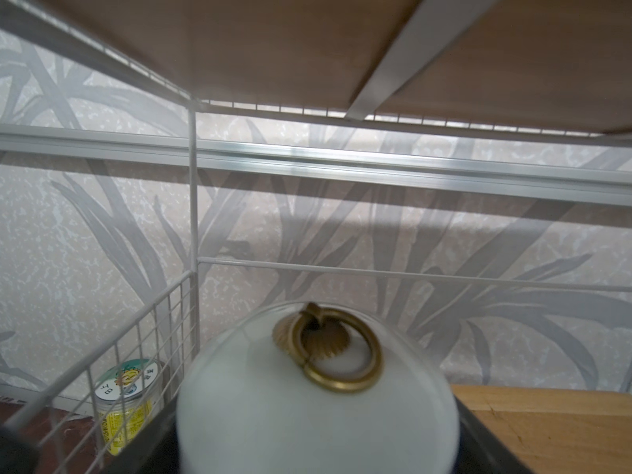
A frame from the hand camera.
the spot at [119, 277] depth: 15 inches
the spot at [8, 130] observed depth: 13 inches
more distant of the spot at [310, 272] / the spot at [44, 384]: the spot at [44, 384]
